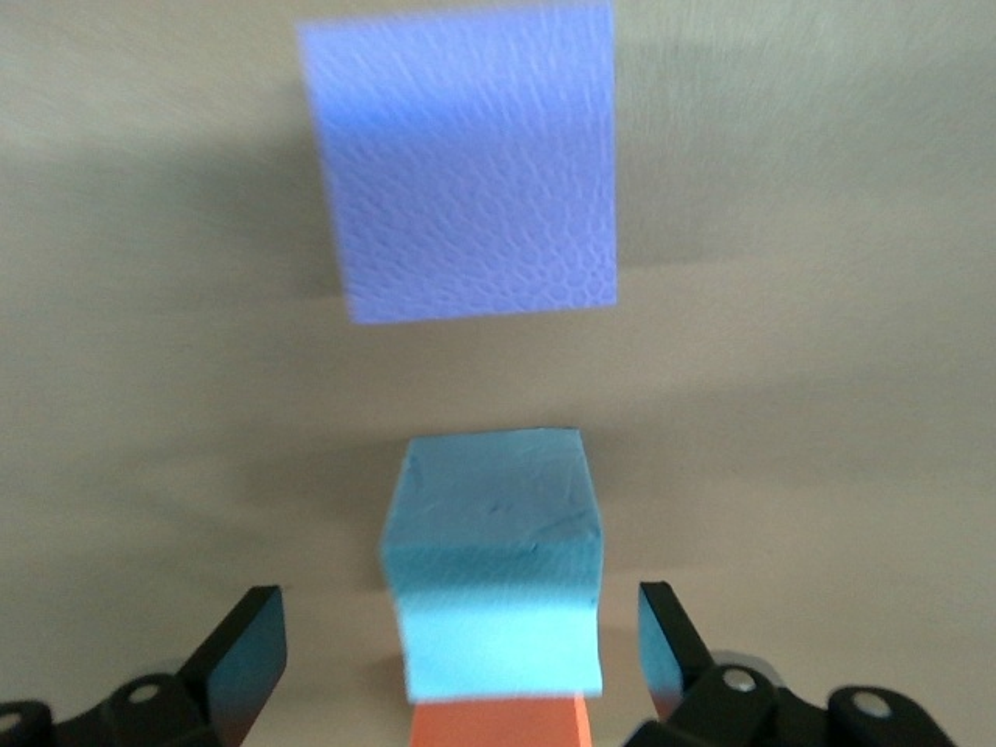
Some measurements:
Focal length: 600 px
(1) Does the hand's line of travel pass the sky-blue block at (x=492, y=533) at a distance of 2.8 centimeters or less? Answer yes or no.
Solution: yes
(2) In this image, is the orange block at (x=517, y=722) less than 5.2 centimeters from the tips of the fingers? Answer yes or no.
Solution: no
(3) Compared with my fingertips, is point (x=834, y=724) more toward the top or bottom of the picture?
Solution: bottom
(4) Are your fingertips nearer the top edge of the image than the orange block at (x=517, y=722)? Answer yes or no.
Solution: yes
